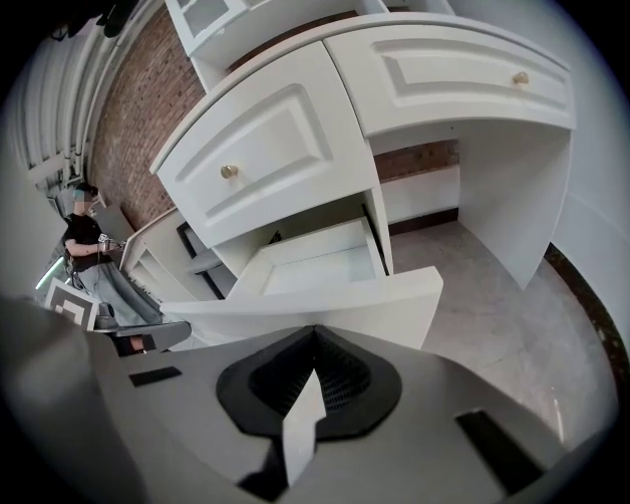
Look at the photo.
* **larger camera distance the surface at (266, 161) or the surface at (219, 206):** the surface at (219, 206)
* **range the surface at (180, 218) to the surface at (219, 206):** 75.9cm
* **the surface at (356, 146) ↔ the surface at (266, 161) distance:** 12.7cm
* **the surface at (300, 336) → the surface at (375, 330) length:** 6.1cm
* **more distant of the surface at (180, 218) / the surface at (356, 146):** the surface at (180, 218)
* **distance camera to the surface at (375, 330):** 10.8cm
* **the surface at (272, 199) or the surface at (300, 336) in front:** the surface at (300, 336)
